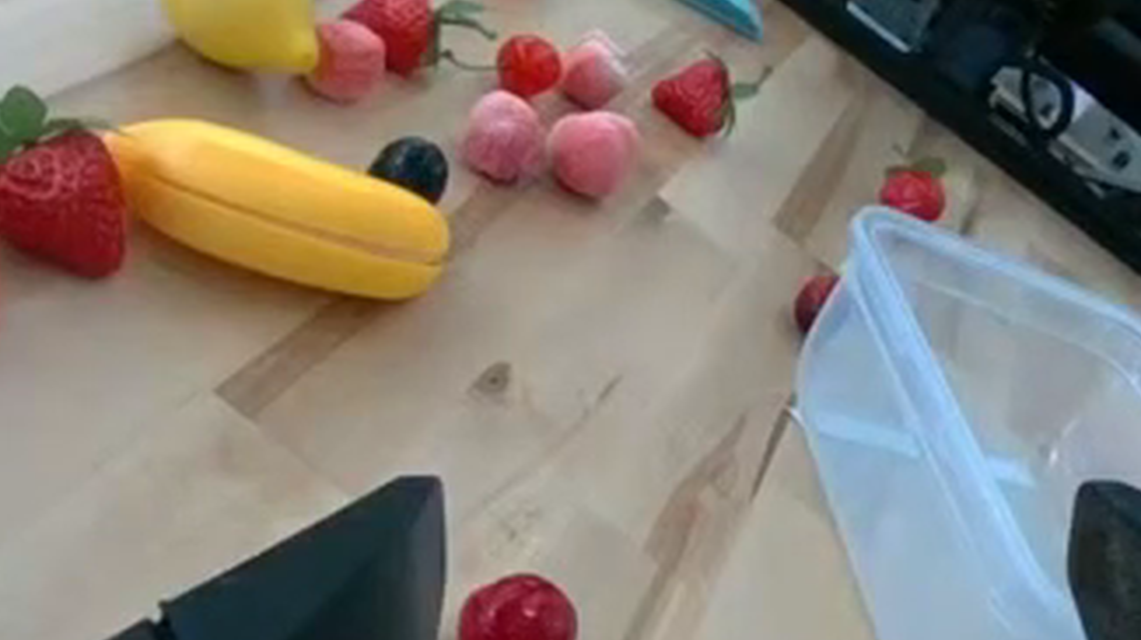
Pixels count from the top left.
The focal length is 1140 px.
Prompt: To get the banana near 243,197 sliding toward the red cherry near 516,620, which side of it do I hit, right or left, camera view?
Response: Left.

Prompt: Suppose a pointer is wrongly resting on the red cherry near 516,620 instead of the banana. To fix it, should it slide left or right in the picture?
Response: Left.

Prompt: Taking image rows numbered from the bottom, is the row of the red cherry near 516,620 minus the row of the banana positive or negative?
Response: Negative.

